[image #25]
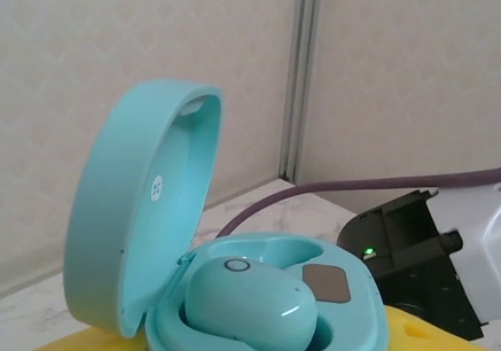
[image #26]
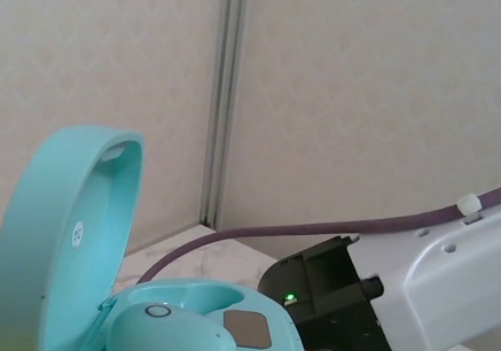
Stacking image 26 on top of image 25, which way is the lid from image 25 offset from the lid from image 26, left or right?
right
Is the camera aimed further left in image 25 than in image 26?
yes
